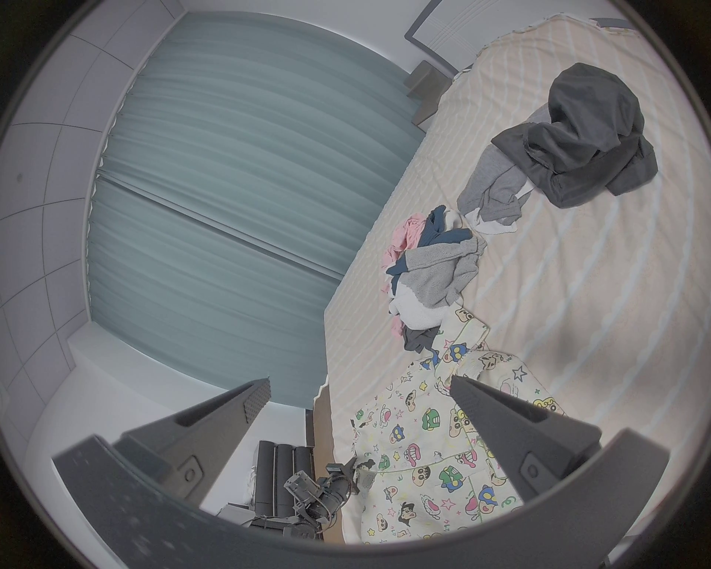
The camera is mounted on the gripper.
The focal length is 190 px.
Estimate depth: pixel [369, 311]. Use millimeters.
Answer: 786 millimeters.
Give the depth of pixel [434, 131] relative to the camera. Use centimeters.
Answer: 83.7 centimeters.
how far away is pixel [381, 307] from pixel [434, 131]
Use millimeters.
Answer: 998 millimeters.
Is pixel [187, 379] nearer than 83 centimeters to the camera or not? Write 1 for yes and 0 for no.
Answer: 0
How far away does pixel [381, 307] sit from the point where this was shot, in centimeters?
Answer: 71.1 centimeters.
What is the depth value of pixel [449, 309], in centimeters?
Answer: 38.2 centimeters.
